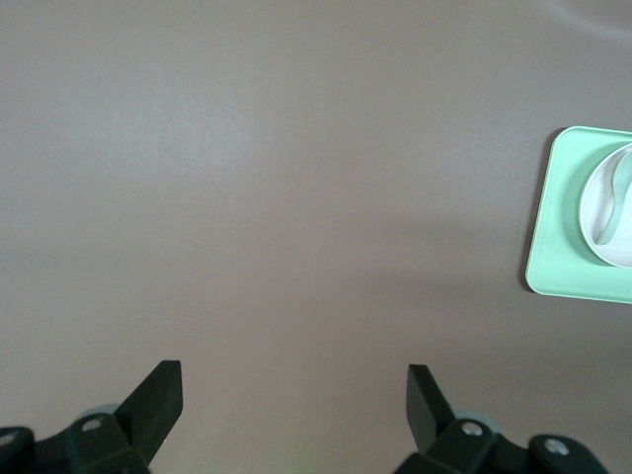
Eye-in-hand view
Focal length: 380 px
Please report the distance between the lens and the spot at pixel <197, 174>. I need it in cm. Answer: 58.5 cm
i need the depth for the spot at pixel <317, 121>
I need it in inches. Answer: 22.7 in
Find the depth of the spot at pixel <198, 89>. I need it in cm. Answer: 56.6 cm
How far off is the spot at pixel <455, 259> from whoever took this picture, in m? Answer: 0.614 m
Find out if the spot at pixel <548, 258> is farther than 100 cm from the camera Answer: no
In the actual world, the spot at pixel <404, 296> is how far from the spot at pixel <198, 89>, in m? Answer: 0.451 m
